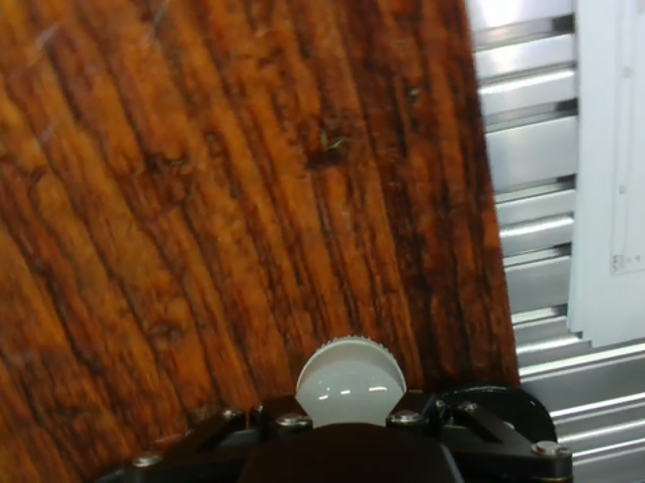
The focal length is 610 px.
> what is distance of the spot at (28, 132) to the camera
27.9 centimetres
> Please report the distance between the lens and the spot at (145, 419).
35.6 centimetres
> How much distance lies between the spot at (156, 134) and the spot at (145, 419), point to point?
16.9 centimetres
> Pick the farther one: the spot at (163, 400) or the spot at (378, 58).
the spot at (163, 400)
